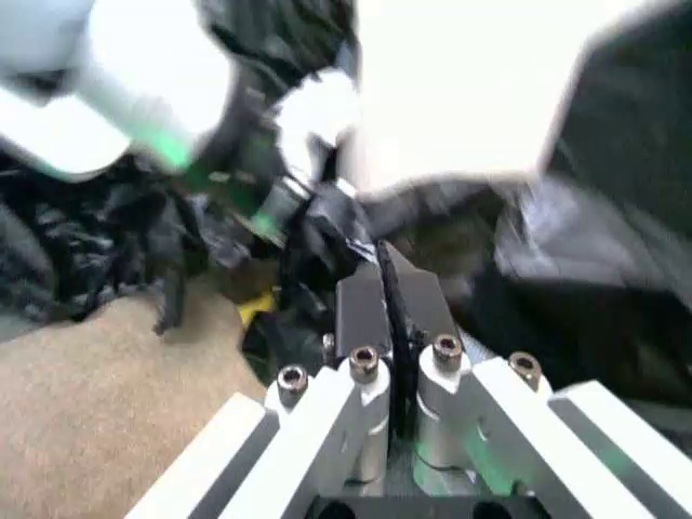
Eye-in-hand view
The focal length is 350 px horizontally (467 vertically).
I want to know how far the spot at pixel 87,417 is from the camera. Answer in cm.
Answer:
53.5 cm.
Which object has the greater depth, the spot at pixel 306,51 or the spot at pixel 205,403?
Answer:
The spot at pixel 306,51.
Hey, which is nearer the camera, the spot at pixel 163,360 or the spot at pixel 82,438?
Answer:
The spot at pixel 82,438.
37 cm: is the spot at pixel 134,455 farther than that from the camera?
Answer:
Yes.
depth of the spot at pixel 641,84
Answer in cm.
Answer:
35.6 cm.
